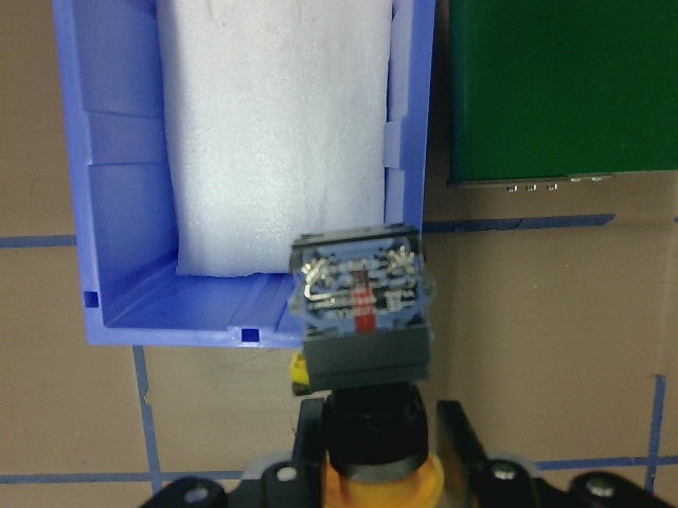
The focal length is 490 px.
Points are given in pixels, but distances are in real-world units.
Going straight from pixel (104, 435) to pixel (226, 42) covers 373 millimetres.
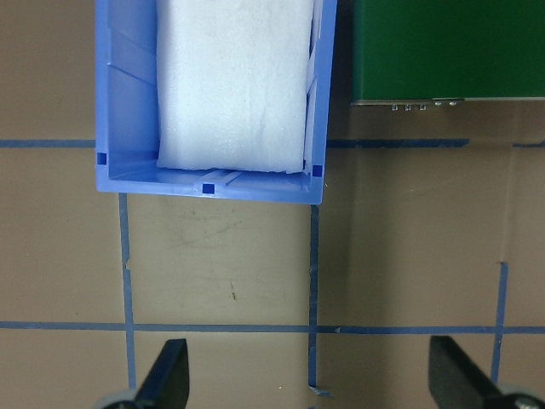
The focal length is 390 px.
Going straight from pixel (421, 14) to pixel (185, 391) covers 395 millimetres.
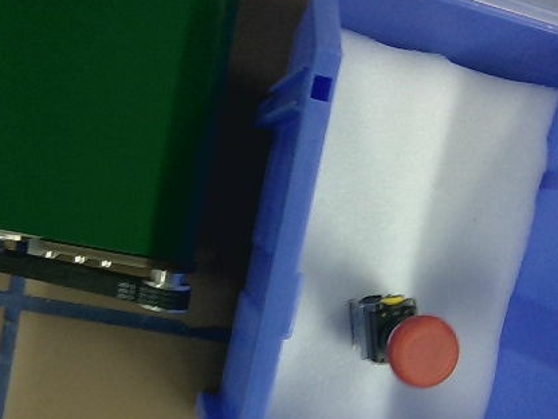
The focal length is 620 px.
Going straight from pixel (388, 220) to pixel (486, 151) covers 77 millimetres.
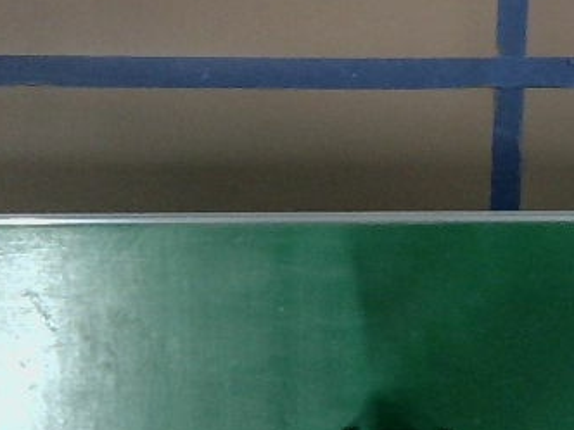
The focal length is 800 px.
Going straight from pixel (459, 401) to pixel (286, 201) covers 97 millimetres.
